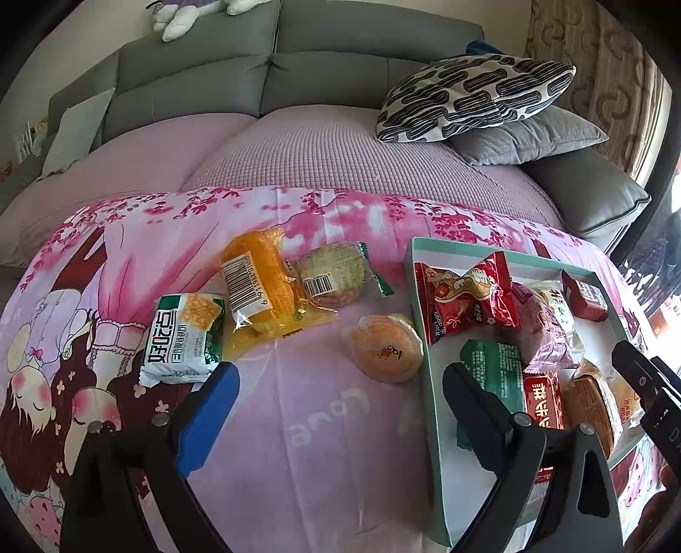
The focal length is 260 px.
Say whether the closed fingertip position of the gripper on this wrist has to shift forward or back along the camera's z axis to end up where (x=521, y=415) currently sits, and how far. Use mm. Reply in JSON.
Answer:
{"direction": "back", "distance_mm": 65}

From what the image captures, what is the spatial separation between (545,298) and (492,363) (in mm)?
115

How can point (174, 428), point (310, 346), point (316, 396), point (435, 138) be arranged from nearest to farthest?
1. point (174, 428)
2. point (316, 396)
3. point (310, 346)
4. point (435, 138)

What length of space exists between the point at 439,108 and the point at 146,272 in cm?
49.1

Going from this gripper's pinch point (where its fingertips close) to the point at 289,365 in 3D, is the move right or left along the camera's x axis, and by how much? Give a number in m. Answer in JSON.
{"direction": "left", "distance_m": 0.033}

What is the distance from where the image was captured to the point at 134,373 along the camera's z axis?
0.145m

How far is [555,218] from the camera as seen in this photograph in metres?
0.373

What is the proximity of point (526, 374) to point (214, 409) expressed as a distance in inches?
8.04

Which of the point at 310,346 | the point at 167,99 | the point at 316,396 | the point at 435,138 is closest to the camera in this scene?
the point at 316,396

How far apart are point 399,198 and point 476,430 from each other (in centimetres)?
29.2

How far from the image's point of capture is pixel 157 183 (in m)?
0.362

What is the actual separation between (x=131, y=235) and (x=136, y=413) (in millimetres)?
211

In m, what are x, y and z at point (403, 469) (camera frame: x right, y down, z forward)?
(0.039, 0.107, 0.129)

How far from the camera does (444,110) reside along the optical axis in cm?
34.4

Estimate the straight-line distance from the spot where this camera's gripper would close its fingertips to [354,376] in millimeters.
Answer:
43

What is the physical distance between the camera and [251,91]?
642mm

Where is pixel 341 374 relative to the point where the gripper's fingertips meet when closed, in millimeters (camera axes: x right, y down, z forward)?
(2, 19, 36)

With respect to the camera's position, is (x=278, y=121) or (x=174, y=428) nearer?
(x=174, y=428)

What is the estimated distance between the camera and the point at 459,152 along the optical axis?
0.403m

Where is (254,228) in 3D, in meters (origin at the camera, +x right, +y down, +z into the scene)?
(-0.086, -0.065, 0.250)

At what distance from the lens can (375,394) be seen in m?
0.160

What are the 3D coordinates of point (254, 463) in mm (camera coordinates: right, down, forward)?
(-50, 101, 125)

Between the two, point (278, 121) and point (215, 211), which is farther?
point (278, 121)

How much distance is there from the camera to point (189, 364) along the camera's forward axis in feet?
0.452

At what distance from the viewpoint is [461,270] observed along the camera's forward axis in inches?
9.11

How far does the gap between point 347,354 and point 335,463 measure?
7.4cm

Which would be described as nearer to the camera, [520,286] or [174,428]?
[174,428]
